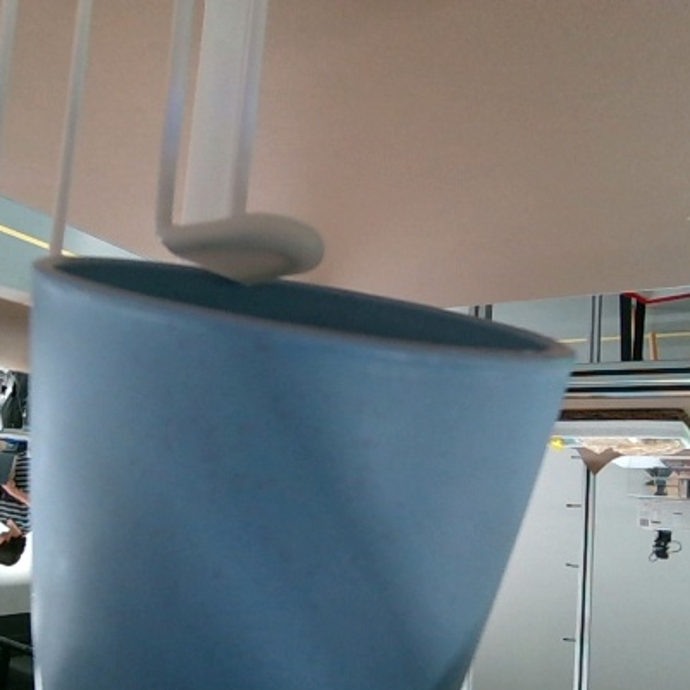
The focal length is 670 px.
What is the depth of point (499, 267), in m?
0.548
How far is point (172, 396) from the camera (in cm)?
6.9
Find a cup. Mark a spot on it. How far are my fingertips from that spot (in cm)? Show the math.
Where the fingertips would meet: pixel (252, 672), depth: about 16.4 cm
Cup: pixel (274, 566), depth: about 7.4 cm
Ahead = object depth - fingertip depth = 7.4 - 16.4 = -9.0 cm
Right of the fingertips: about 0.8 cm
Down from the fingertips: about -4.6 cm
Total distance = sqrt(ahead^2 + right^2 + down^2) = sqrt((-9.0)^2 + 0.8^2 + (-4.6)^2) = 10.1 cm
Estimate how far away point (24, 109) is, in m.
0.358
